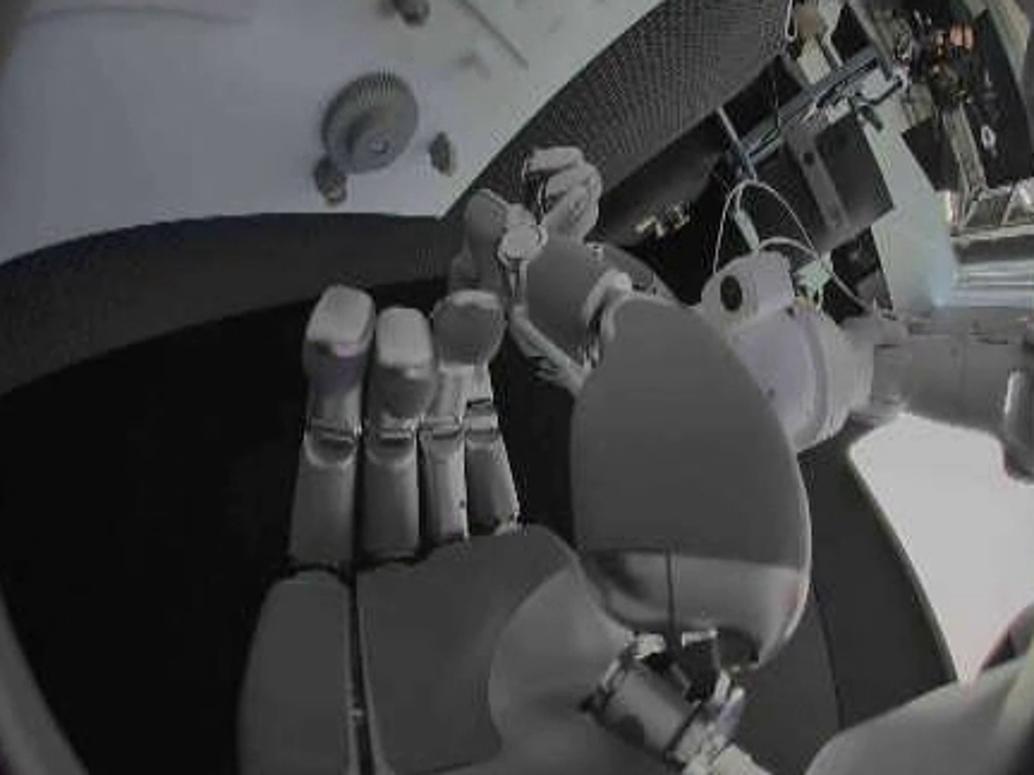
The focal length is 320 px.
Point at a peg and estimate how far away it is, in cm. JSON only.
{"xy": [405, 1], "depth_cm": 11.0}
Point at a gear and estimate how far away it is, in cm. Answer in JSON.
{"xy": [374, 125], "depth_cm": 15.7}
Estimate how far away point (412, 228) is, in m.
0.336
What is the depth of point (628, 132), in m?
0.415
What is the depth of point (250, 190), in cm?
14.8
